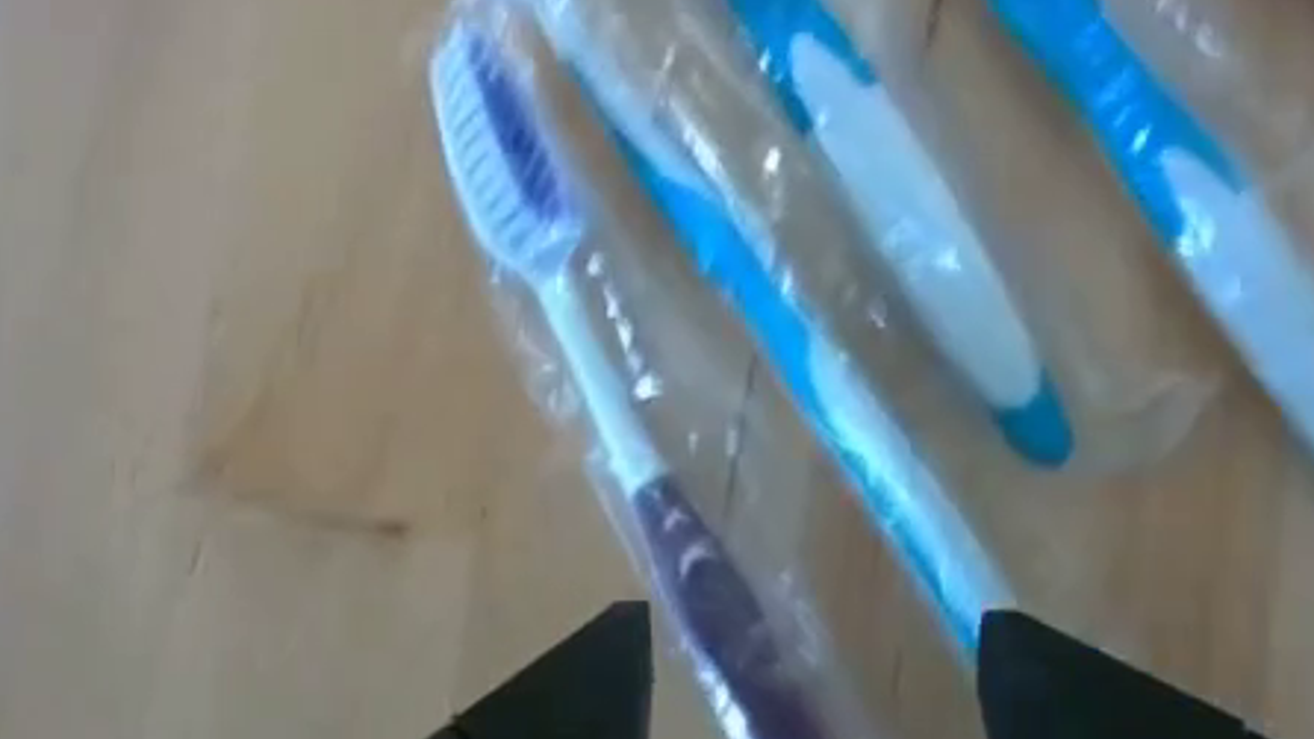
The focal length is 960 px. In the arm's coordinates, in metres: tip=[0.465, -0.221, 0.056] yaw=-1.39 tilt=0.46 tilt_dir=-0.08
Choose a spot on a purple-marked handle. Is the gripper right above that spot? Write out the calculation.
Purple-marked handle: at (717, 625)
Where the gripper would land: (781, 631)
Error right in the image ≈ -0.009 m
Error up in the image ≈ 0.002 m
Image right, in the arm's axes = (cos(yaw), sin(yaw)) = (cos(-1.39), sin(-1.39)) = (0.180, -0.984)
Image up, in the arm's axes = (-sin(yaw), cos(yaw)) = (0.984, 0.180)
Move = error right × image right + error up × image up = -0.009 × (0.180, -0.984) + 0.002 × (0.984, 0.180) = (0.000, 0.009) m
Goal = tip + move = (0.465, -0.221) + (0.000, 0.009) = (0.465, -0.212) m
Length of the move = √(0.000² + 0.009²) = 0.009 m
Lined up (within 0.02 m)? 0.009 < 0.02, so yes
